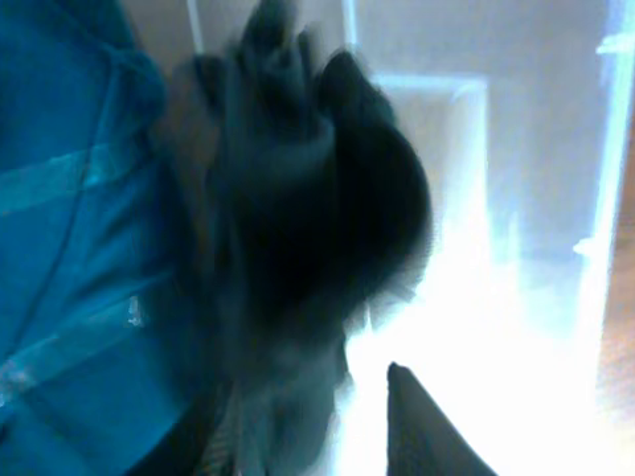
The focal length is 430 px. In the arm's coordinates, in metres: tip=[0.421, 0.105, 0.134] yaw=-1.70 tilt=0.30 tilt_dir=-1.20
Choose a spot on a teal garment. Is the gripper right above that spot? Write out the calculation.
Teal garment: at (17, 83)
Spot straight below the gripper: (225, 228)
Error right in the picture ≈ -0.066 m
Error up in the picture ≈ 0.067 m
Picture right, in the arm's axes = (cos(yaw), sin(yaw)) = (cos(-1.70), sin(-1.70)) = (-0.129, -0.992)
Picture up, in the arm's axes = (-sin(yaw), cos(yaw)) = (0.992, -0.129)
Move = error right × picture right + error up × picture up = -0.066 × (-0.129, -0.992) + 0.067 × (0.992, -0.129) = (0.075, 0.057) m
New position = tip + move = (0.421, 0.105) + (0.075, 0.057) = (0.496, 0.162) m
Length of the move = √(0.075² + 0.057²) = 0.094 m
Lined up (within 0.02 m)? 0.094 ≥ 0.02, so no
